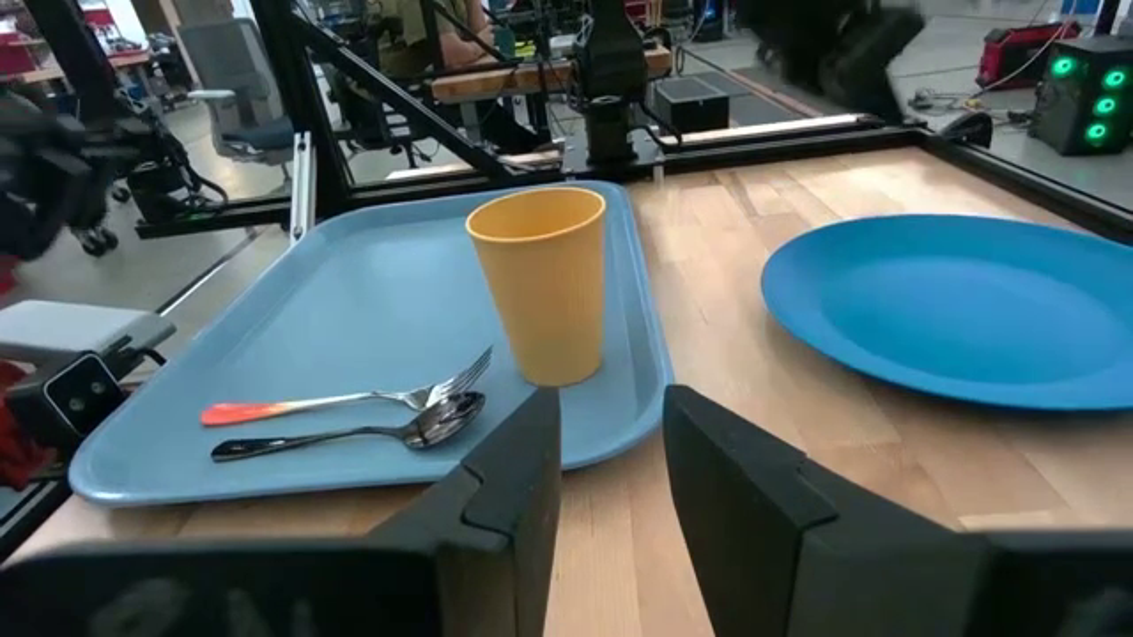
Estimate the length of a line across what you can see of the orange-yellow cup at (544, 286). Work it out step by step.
Actual size ≈ 6.5 cm
Edge pixels: (491, 286), (602, 286)
Size in the image = 602 − 491 = 111 px
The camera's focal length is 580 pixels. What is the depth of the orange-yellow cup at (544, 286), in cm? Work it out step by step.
Distance from the camera = focal length × actual size / size in the image = 580 × 6.5 / 111 = 34.0 cm
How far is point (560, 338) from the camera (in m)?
0.342
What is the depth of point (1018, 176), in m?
0.527
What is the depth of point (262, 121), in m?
3.092
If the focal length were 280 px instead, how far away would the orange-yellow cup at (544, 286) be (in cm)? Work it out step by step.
Distance from the camera = focal length × actual size / size in the image = 280 × 6.5 / 111 = 16.4 cm
